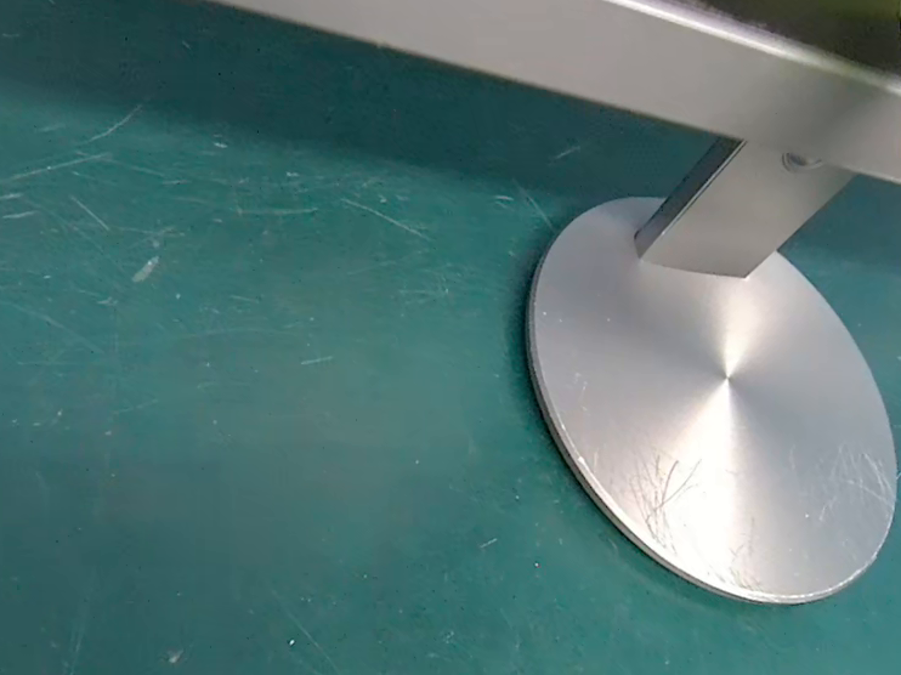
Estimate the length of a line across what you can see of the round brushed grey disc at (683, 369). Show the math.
Physical size ~ 18.7 cm
Opposite edges: (563, 231), (860, 573)
Apparent size = sqrt((860 - 563)**2 + (573 - 231)**2) = 453 px
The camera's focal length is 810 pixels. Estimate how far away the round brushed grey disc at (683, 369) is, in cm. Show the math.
Distance = focal length * physical size / apparent size = 810 * 18.7 / 453 = 33.4 cm
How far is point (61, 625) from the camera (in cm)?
23.3
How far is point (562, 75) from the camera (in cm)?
13.0
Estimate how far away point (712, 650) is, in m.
0.316
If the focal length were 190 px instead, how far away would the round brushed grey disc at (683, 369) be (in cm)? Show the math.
Distance = focal length * physical size / apparent size = 190 * 18.7 / 453 = 7.8 cm
